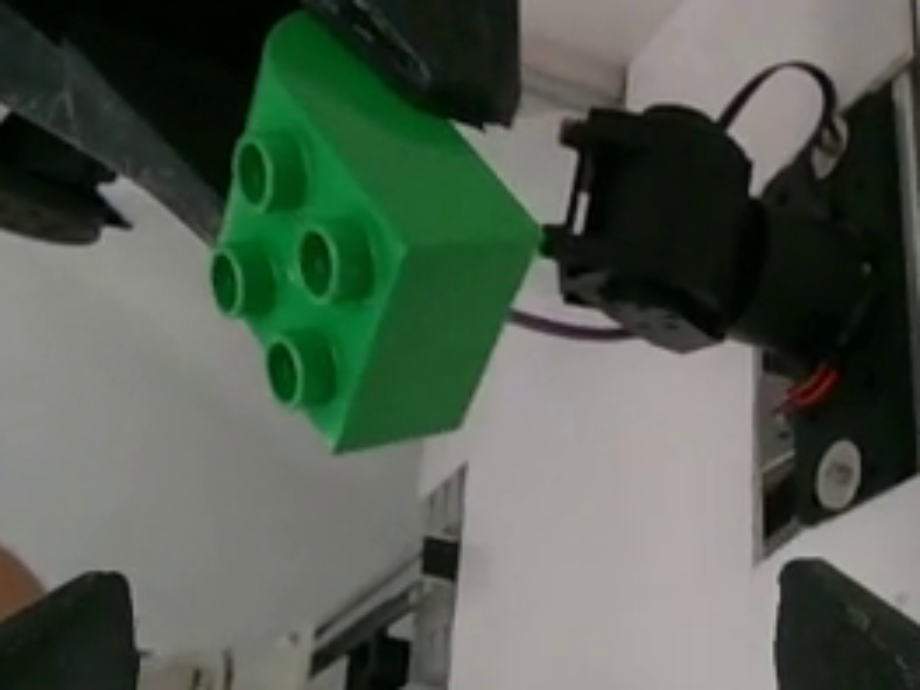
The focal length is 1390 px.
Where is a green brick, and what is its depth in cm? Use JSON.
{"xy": [376, 246], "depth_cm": 14.8}
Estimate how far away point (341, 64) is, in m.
0.167
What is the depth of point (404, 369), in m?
0.157
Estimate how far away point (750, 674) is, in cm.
62.0
